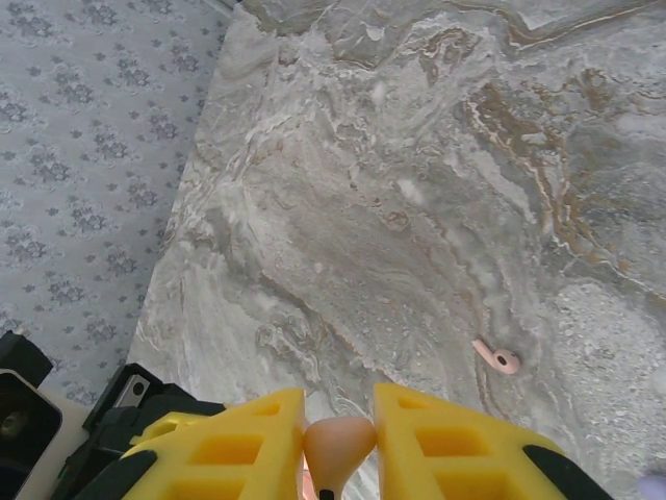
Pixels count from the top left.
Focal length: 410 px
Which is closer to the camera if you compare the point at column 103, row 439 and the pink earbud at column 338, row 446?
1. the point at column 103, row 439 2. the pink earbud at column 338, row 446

2

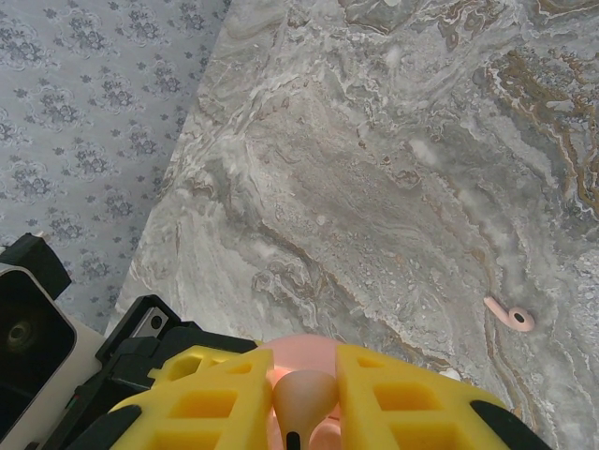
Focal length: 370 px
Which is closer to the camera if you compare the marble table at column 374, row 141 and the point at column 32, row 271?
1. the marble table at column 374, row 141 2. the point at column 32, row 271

2

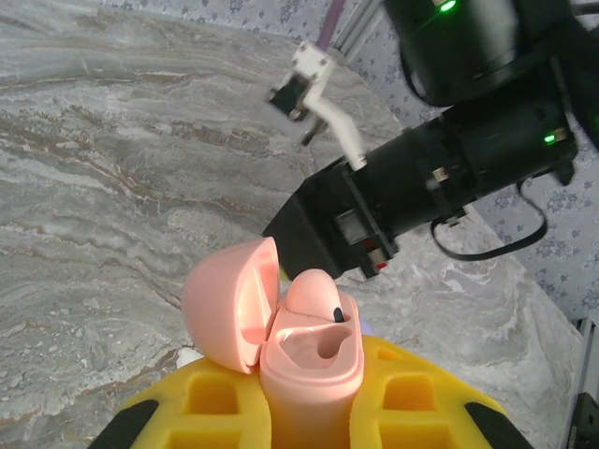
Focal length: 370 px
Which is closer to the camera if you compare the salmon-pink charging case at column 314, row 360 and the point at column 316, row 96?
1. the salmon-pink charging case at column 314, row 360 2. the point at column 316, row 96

1

